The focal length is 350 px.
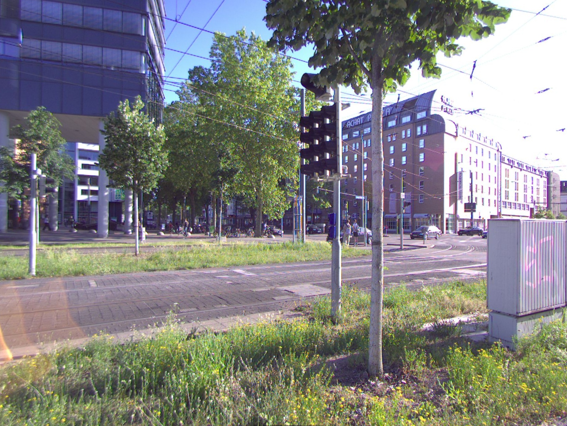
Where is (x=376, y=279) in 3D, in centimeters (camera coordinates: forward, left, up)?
(985, -265, -181)

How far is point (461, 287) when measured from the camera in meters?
8.30

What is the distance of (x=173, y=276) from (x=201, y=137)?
22.7 metres

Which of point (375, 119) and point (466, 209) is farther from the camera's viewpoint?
point (466, 209)

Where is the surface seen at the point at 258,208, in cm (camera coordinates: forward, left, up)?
(3869, 278, 43)

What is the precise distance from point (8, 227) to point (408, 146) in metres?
68.5

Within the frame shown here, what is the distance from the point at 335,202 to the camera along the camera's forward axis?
5.79 metres

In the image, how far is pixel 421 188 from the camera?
7184cm

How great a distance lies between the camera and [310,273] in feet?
34.9

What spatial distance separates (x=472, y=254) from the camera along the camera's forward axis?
4701 millimetres

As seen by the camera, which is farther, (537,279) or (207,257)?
(207,257)

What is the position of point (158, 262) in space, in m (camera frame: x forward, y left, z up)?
(12.25, 4.34, -1.64)

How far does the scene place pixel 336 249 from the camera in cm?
582

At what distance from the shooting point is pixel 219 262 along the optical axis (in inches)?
515

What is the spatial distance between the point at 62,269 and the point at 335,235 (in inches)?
368

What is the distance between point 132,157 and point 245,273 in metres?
7.54

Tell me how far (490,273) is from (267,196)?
105 feet

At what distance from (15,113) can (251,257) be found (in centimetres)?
2791

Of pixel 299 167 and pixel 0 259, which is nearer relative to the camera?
pixel 299 167

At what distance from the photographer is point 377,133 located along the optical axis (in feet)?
10.5

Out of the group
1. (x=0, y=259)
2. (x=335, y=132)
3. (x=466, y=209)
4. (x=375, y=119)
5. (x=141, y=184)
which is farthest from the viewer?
(x=466, y=209)

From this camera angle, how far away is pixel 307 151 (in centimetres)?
590

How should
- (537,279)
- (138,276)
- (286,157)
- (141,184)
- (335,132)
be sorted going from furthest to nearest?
(286,157), (141,184), (138,276), (335,132), (537,279)
